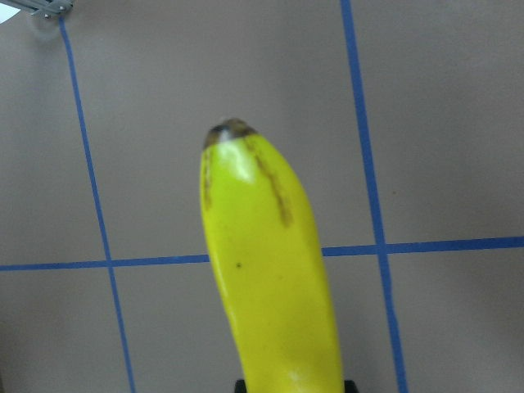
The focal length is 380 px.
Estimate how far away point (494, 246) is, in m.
0.35
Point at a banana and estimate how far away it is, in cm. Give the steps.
Pixel: (257, 214)
Edge pixels: (214, 271), (320, 248)
Size in pixels = sqrt((320 - 214)**2 + (271 - 248)**2) = 108 px
True size ~ 3.4 cm
Depth = focal length * true size / size in pixels = 380 * 3.4 / 108 = 12.0 cm
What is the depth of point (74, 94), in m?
0.56
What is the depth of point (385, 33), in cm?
36.6
